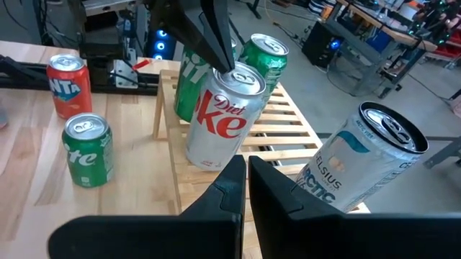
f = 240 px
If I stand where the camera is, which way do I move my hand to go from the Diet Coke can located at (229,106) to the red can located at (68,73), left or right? left
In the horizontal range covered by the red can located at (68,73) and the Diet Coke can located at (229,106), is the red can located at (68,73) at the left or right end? left
